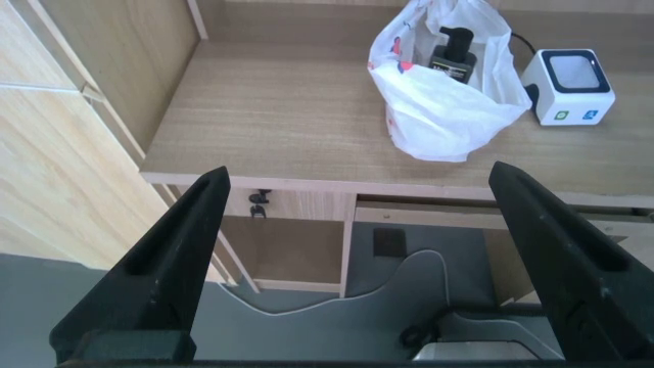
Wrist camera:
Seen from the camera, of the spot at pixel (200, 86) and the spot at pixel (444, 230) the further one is the spot at pixel (444, 230).
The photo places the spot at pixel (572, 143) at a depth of 524 mm.
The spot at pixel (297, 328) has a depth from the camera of 1052 mm.
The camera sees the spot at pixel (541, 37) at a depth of 681 mm.
